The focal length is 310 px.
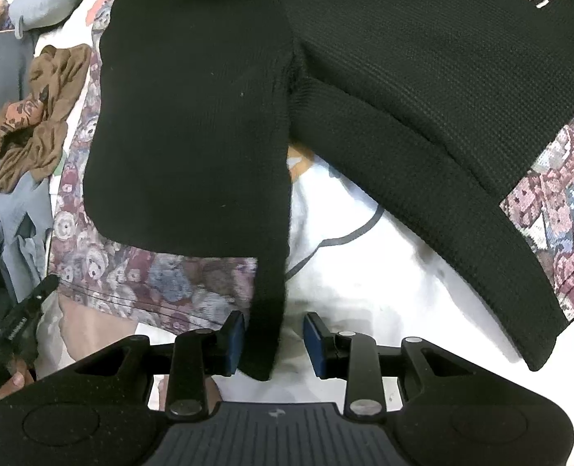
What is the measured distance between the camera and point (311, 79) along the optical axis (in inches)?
6.70

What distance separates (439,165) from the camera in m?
0.14

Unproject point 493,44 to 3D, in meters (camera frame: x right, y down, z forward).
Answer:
(0.116, -0.108, 0.118)

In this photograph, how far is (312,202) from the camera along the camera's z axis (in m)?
0.17

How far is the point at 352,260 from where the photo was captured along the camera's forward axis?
15.7 cm

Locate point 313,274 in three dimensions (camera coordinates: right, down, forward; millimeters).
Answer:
(15, 23, 166)

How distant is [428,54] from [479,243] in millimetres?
106

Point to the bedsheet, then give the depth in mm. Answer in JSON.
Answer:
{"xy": [385, 280], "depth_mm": 152}

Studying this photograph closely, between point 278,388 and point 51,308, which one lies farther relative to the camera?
point 51,308

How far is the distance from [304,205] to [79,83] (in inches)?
17.46

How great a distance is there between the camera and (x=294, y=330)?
172 mm

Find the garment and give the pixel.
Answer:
[191,124]

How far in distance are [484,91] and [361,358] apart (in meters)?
0.14

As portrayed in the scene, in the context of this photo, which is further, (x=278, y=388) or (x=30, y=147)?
(x=30, y=147)

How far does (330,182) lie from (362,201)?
21 millimetres

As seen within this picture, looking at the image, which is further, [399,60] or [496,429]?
[399,60]

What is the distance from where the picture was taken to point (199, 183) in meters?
0.18

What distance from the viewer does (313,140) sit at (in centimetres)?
16.7

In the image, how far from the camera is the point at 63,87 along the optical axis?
0.36 m
